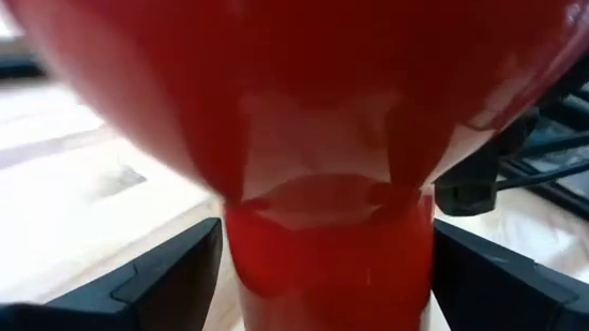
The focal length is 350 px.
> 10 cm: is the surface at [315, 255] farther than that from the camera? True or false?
False.
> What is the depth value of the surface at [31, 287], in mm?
191 mm.
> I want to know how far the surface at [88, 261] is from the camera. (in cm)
21.6 cm.
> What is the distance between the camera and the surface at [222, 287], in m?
0.236 m.
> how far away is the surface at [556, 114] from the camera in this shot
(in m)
0.865 m.
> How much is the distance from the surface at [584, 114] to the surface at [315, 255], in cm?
103.2 cm.
